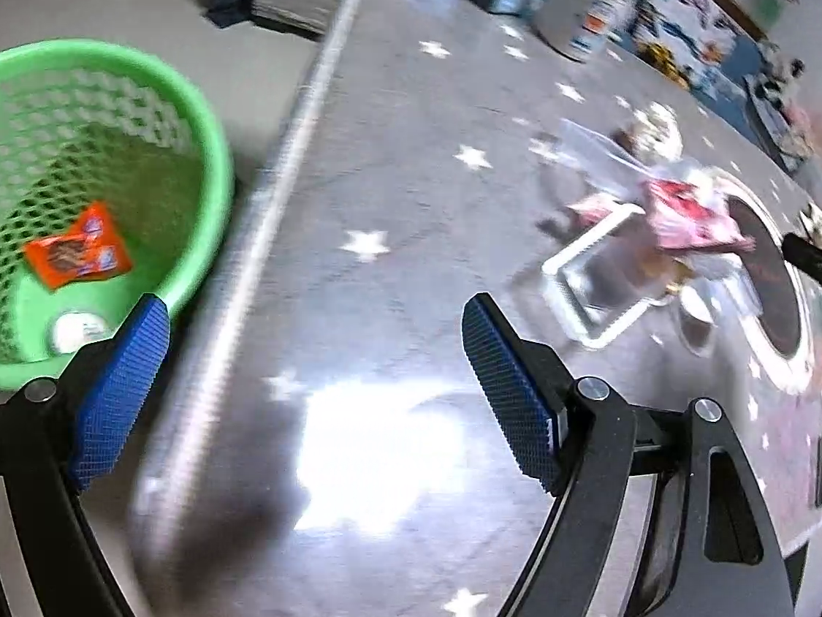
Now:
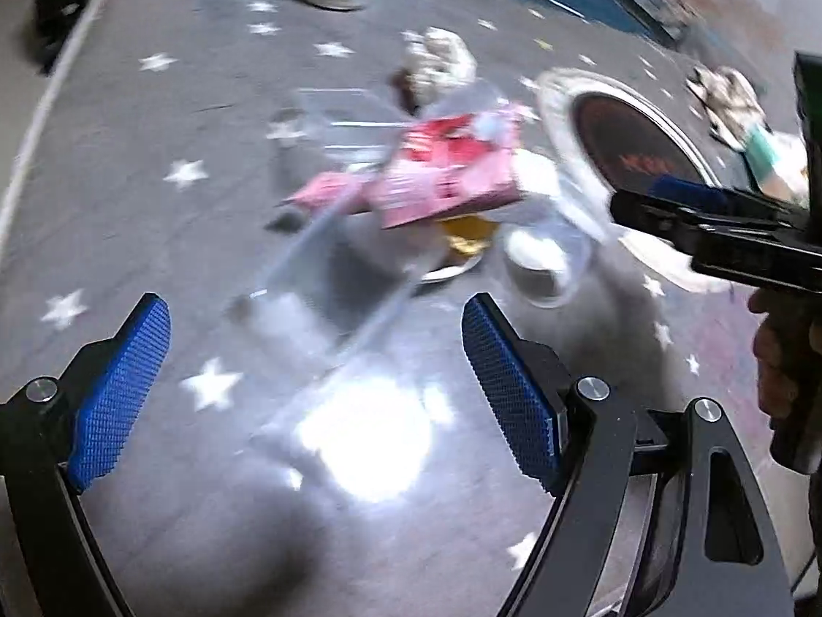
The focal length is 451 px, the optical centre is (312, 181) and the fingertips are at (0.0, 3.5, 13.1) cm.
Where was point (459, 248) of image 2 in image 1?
[667, 286]
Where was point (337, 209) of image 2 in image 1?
[613, 226]
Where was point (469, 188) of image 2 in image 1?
[717, 236]
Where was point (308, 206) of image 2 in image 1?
[576, 217]
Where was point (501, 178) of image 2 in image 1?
[736, 236]
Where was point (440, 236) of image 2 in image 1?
[673, 268]
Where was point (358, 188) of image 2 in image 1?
[628, 214]
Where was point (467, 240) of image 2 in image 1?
[674, 282]
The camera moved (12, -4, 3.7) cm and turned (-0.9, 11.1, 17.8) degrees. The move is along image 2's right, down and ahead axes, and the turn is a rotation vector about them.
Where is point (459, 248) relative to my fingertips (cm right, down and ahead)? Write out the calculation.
Match in image 1: (667, 286)
Lens distortion: too large to triangulate
Depth ~ 23.7 cm
Right of the camera ~ 8.1 cm
Down from the camera ~ 3.7 cm
Offset = (right, down, depth) - fingertips = (8.1, 3.7, 23.7) - (0.0, 3.5, 13.1) = (8.1, 0.2, 10.6) cm
If I closed now, would that point be between the fingertips? no
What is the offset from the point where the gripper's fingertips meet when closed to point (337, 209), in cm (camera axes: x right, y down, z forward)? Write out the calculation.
Match in image 1: (613, 226)
Lens distortion: too large to triangulate
Depth ~ 22.3 cm
Right of the camera = (x - centre x) * depth / focal length = (337 - 312) * 22.3 / 451 = 1.2 cm
Down from the camera = (y - centre y) * depth / focal length = (209 - 181) * 22.3 / 451 = 1.4 cm
Offset = (right, down, depth) - fingertips = (1.2, 1.4, 22.3) - (0.0, 3.5, 13.1) = (1.2, -2.1, 9.2) cm
If I closed now, would that point be between the fingertips? no
